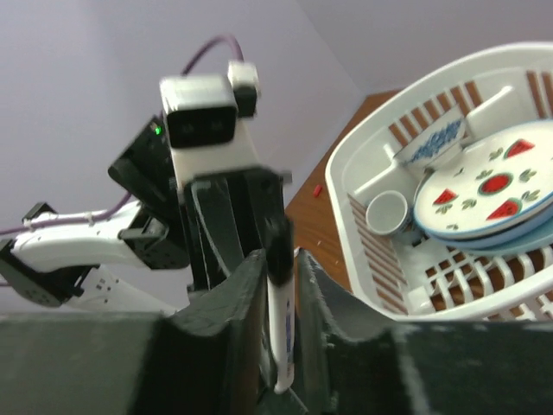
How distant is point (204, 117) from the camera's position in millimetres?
194

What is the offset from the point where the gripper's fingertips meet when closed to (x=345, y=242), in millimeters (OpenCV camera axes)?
(79, 19, 277)

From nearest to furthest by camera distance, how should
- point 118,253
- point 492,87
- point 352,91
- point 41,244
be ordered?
point 118,253
point 41,244
point 492,87
point 352,91

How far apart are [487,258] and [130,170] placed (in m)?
0.432

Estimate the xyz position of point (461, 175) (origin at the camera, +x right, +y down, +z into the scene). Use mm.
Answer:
(259, -55, 490)

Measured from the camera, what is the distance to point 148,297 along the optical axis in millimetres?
558

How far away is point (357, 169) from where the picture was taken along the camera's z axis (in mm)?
597

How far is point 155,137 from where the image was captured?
26.7cm

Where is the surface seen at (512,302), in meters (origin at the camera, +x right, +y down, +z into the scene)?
(0.174, 0.068, 0.254)

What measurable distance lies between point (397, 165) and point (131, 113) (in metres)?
0.587

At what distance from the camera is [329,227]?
74.7 cm

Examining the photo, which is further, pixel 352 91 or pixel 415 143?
pixel 352 91

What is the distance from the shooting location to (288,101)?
0.936 m

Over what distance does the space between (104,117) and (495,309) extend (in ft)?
2.576

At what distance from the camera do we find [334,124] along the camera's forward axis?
1.018 metres

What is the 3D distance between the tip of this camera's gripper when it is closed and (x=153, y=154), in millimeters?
167

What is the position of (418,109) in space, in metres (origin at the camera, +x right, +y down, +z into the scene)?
(0.226, -0.173, 0.565)

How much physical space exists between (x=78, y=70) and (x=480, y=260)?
82.0 centimetres

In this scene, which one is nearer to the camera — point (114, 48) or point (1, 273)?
point (1, 273)

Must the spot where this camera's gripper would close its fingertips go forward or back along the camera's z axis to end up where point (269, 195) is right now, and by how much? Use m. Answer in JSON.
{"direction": "forward", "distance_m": 0.068}

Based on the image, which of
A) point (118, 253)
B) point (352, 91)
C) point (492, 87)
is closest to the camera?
point (118, 253)

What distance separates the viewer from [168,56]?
77.7 centimetres

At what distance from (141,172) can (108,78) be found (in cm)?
58.8

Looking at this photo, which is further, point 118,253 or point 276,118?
point 276,118

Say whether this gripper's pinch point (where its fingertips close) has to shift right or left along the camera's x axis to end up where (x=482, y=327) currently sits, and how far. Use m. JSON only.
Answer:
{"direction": "right", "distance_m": 0.021}

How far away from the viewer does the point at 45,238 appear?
390 millimetres

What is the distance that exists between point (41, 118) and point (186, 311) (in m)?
0.795
